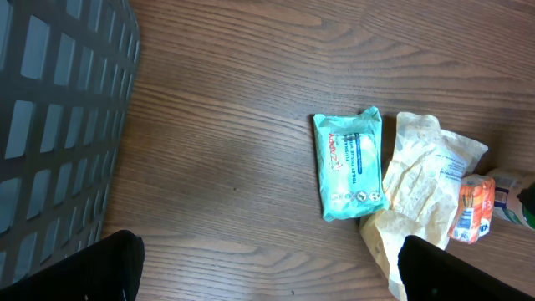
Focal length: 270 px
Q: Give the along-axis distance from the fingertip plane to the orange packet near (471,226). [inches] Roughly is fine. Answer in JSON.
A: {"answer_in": 7}
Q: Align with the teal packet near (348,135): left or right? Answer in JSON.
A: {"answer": "right"}
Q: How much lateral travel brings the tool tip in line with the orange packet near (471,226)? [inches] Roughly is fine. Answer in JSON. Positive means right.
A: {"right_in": 9}
